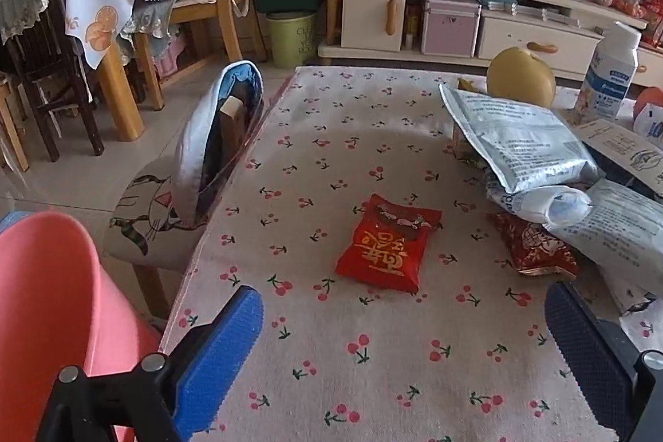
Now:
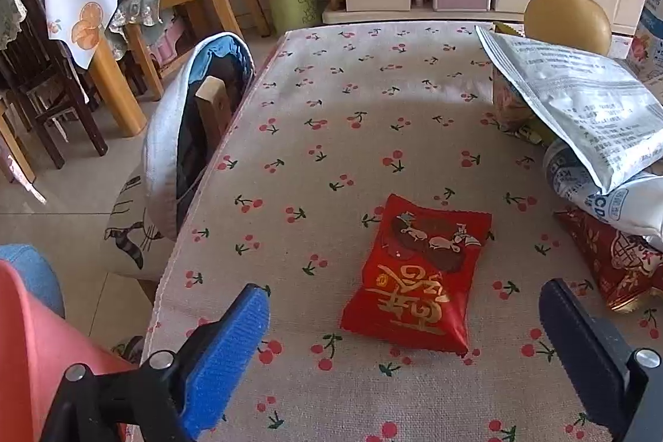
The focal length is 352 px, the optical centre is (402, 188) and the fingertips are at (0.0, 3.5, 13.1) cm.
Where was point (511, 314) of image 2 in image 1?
[450, 274]
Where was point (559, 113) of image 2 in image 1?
[487, 143]
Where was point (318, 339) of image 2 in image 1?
[318, 281]
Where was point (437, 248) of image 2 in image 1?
[402, 225]
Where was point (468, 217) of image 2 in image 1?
[425, 212]
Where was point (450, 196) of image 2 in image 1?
[415, 199]
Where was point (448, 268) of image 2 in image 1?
[408, 237]
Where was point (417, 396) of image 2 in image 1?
[383, 319]
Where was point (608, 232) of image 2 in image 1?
[521, 224]
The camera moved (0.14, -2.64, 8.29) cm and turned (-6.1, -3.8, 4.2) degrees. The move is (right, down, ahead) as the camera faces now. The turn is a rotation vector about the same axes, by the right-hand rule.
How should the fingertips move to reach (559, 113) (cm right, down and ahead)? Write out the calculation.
Match in image 1: (487, 143)
Lens distortion: too large to triangulate
Depth ≈ 14.5 cm
Right of the camera ≈ 7.1 cm
Down from the camera ≈ -3.4 cm
From the fingertips = (right, down, depth) - fingertips = (7.1, -3.4, 14.5) - (0.0, 3.5, 13.1) = (7.1, -6.9, 1.4) cm
Between the fingers? no
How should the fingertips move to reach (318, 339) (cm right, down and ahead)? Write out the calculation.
Match in image 1: (318, 281)
Lens distortion: too large to triangulate
Depth ≈ 13.9 cm
Right of the camera ≈ -3.7 cm
Down from the camera ≈ 6.5 cm
From the fingertips = (right, down, depth) - fingertips = (-3.7, 6.5, 13.9) - (0.0, 3.5, 13.1) = (-3.7, 3.0, 0.8) cm
Between the fingers? no
